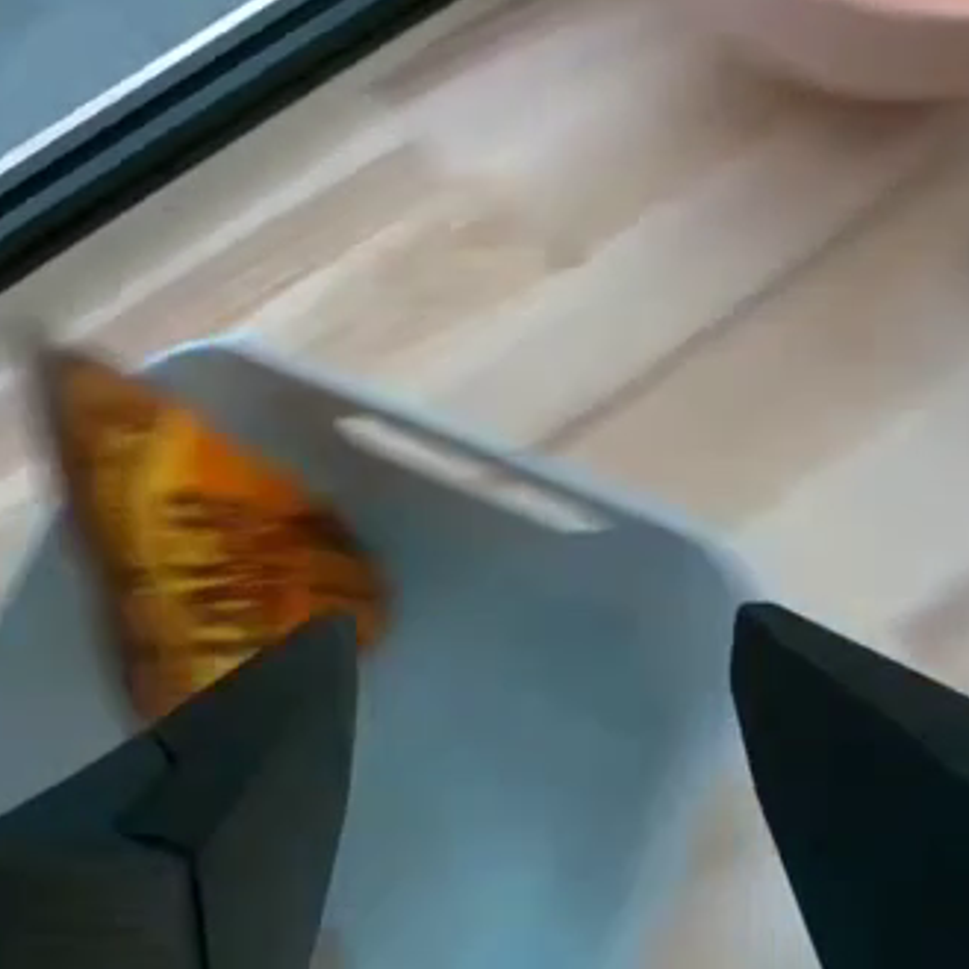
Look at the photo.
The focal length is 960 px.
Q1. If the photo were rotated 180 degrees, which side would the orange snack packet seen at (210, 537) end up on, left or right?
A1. Right.

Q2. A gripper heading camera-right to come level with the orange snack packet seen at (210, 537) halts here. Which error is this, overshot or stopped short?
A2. Overshot.

